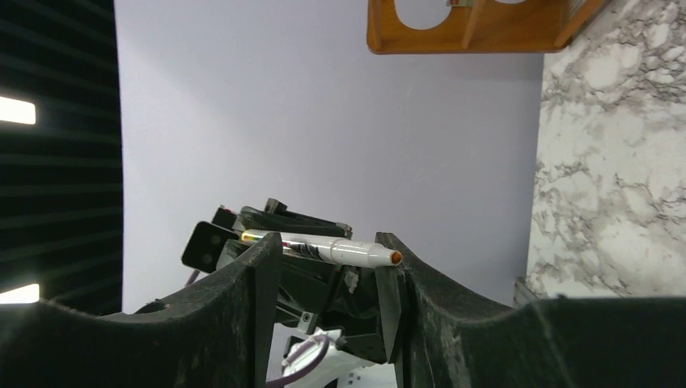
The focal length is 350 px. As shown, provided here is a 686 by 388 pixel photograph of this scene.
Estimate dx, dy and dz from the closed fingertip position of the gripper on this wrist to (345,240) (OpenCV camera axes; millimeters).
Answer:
(7, 0, -5)

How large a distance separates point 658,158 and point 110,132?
128.08 inches

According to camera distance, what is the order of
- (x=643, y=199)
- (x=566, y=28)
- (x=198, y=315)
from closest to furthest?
1. (x=198, y=315)
2. (x=643, y=199)
3. (x=566, y=28)

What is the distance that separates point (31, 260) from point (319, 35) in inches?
97.90

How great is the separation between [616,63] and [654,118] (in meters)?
0.10

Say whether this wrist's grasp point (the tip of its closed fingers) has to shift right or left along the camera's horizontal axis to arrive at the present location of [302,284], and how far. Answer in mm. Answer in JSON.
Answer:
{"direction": "left", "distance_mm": 19}

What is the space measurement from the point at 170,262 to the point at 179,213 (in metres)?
0.12

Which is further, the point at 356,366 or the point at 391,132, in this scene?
the point at 391,132

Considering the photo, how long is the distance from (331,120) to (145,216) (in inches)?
19.51

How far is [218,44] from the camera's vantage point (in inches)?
29.76

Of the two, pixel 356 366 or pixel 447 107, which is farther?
pixel 447 107

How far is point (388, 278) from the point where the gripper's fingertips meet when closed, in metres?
0.04

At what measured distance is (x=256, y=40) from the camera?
0.74 metres

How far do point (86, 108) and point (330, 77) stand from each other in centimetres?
262.9

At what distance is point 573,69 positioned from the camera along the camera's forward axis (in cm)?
51.0

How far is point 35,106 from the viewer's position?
2186 millimetres

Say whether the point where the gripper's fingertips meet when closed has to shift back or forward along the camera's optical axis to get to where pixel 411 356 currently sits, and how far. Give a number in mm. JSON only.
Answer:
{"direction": "back", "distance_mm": 64}

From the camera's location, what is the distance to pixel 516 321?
40 millimetres

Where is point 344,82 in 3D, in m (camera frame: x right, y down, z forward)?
(-0.003, -0.235, 0.721)

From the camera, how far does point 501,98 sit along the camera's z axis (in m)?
0.68

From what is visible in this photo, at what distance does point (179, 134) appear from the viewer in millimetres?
789

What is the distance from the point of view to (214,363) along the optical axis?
2.79 inches

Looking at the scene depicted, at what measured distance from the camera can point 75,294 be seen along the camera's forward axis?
243.8cm

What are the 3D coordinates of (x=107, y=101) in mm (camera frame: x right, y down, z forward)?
(-1857, -743, 2712)

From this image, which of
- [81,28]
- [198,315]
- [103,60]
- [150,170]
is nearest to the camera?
[198,315]

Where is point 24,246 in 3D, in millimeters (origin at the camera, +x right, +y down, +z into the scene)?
(-1956, 303, 2113)
